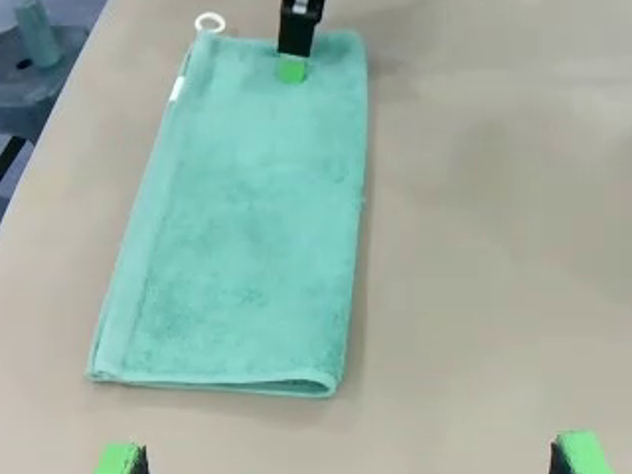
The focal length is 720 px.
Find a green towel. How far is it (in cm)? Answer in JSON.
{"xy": [236, 267], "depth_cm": 50.0}
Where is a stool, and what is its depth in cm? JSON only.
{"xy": [6, 93], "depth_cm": 132.2}
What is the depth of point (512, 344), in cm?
46.3
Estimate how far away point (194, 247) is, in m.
0.51
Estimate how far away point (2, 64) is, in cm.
137.9
